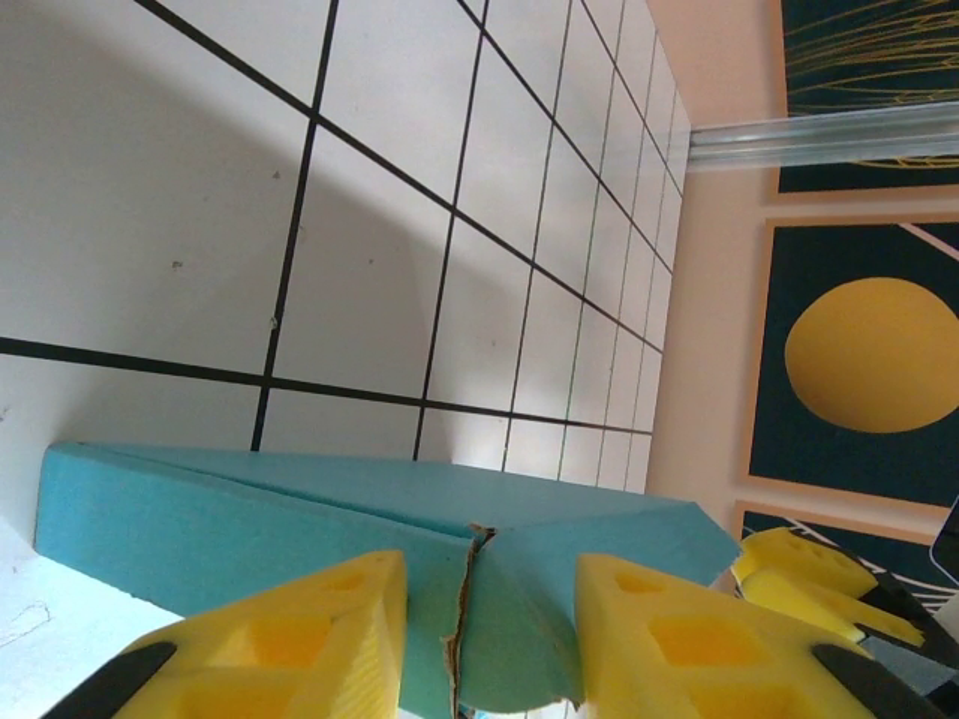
What is the forward (approach-axis) distance from the jaw tips to the turquoise paper box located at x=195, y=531? Answer: About 1.1 inches
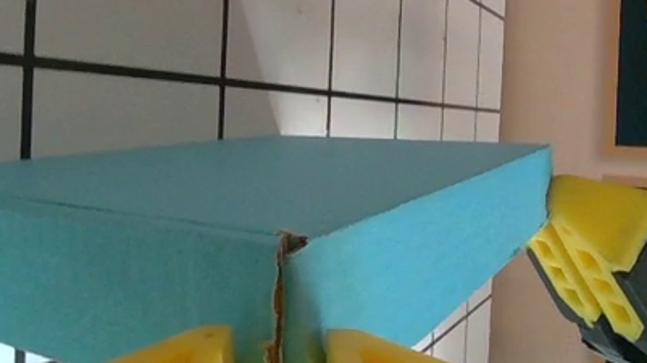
What is the forward (approach-axis) distance from the jaw tips to the turquoise paper box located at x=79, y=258? Answer: About 0.8 inches
